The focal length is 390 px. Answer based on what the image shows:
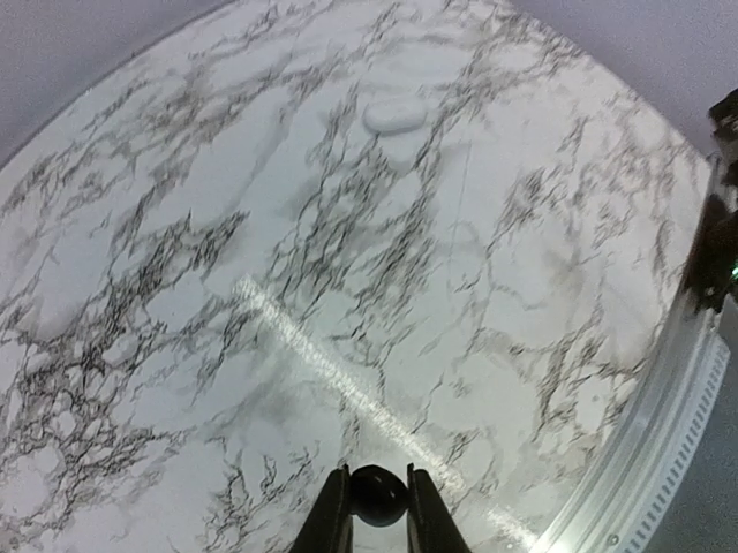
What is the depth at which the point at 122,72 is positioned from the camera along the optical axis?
1.252ft

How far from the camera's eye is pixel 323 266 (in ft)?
1.059

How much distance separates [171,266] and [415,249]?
0.216m

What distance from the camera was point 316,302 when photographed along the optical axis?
0.312m

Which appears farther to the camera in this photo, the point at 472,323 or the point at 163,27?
the point at 163,27

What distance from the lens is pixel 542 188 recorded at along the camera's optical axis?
1.233 ft

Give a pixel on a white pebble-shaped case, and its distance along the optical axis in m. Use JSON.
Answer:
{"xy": [396, 114], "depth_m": 0.386}

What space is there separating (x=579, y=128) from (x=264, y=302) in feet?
1.376

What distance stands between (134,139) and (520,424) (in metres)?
0.474

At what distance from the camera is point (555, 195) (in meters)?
0.375

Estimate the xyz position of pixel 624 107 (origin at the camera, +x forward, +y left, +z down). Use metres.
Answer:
(0.451, -0.364, -0.259)

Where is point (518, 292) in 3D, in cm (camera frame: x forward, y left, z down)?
(33.3, -12.7, 0.7)

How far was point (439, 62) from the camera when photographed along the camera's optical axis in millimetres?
425

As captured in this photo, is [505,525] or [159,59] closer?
[505,525]

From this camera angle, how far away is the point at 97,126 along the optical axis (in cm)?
35.1

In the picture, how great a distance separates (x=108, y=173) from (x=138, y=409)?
24.5 cm

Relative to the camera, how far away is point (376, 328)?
310 mm

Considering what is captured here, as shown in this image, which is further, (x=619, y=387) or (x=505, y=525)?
(x=619, y=387)
